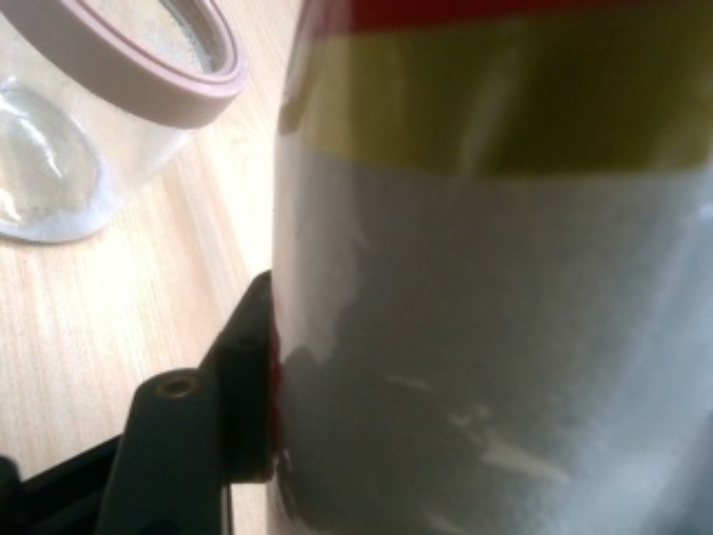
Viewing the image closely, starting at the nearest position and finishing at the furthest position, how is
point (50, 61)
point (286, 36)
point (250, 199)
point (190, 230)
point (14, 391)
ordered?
point (50, 61) < point (14, 391) < point (190, 230) < point (250, 199) < point (286, 36)

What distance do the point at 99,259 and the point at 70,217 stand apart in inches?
1.09

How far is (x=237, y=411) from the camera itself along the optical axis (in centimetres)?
7.5

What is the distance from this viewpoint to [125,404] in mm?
178

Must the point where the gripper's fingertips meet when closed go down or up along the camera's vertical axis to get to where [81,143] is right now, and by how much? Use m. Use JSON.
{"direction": "up", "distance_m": 0.045}

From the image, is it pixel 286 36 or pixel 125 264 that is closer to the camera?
pixel 125 264

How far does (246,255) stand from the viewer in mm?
273

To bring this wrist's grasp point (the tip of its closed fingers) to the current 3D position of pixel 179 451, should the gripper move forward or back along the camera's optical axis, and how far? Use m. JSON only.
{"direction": "back", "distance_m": 0.053}

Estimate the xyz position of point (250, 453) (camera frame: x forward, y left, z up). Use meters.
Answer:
(0.073, 0.016, -0.028)

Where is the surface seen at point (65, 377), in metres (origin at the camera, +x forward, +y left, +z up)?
(0.166, 0.100, -0.038)

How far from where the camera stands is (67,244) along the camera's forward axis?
192mm

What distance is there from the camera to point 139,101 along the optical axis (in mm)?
136

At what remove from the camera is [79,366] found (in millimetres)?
172

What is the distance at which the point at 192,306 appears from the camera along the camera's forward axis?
22.4 cm

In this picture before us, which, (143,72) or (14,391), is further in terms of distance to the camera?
(14,391)

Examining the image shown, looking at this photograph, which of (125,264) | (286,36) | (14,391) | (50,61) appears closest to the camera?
(50,61)

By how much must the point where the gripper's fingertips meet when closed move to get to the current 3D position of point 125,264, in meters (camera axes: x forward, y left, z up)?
(0.096, 0.109, 0.008)

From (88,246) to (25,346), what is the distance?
51 mm

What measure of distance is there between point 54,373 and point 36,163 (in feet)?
0.23

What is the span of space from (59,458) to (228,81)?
0.13 m

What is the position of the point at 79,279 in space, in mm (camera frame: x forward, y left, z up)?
(188, 107, -5)

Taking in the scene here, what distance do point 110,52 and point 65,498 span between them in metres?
0.11

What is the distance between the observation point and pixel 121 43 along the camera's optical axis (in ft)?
0.41

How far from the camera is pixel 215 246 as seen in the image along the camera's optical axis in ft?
0.84

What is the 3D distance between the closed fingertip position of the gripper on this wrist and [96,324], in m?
0.13

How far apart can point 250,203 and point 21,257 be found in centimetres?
14.1

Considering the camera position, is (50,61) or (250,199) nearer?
(50,61)
